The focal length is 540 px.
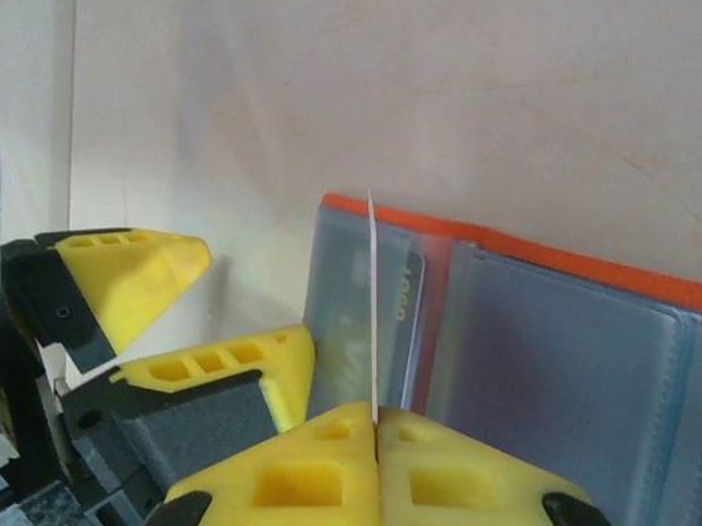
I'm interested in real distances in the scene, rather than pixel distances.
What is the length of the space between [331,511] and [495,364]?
79mm

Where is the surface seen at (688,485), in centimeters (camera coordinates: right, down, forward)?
(6.3, 4.1, 9.9)

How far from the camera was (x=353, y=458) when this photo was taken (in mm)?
74

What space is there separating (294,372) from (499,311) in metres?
0.07

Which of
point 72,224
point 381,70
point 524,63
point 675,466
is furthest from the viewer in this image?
point 72,224

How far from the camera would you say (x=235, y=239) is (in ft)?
0.86

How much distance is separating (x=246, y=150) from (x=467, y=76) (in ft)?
0.43

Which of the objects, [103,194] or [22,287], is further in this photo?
[103,194]

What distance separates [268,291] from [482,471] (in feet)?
0.57

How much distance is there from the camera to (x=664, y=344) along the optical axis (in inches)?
4.01

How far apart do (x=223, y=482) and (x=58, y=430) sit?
0.392 ft

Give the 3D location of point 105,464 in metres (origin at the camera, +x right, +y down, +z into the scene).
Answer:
(-0.060, 0.050, 0.136)

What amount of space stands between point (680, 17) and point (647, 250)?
47mm

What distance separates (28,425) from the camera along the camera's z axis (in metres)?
0.17

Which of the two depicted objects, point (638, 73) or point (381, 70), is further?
point (381, 70)

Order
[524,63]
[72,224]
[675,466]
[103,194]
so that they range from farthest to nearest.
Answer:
[72,224] → [103,194] → [524,63] → [675,466]

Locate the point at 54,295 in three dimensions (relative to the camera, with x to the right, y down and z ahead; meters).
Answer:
(-0.122, 0.013, 0.226)

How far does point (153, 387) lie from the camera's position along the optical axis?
0.472 feet

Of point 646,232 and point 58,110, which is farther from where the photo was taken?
point 58,110

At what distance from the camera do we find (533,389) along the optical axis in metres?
0.12

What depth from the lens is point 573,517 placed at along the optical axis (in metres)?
0.06

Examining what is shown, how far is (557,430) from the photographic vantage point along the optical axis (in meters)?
0.12

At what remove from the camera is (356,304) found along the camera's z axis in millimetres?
171
